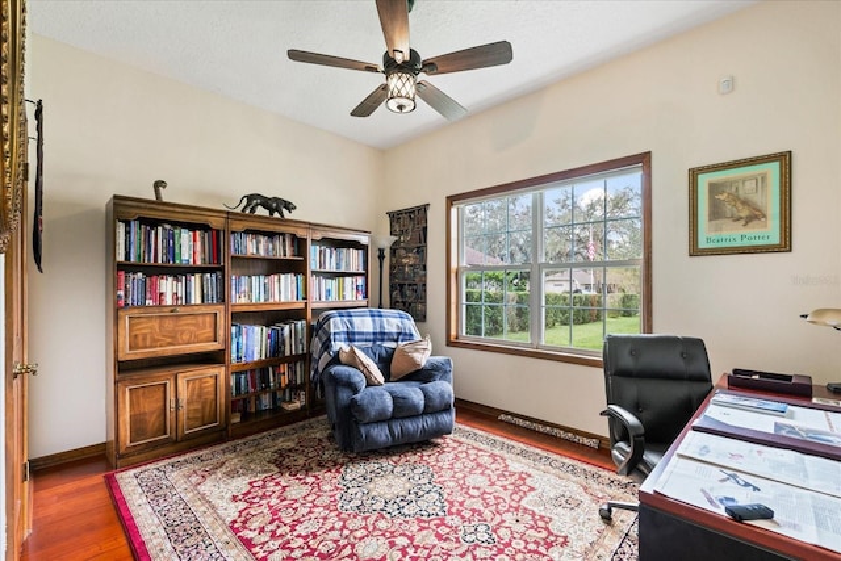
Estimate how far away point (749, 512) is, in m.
0.871
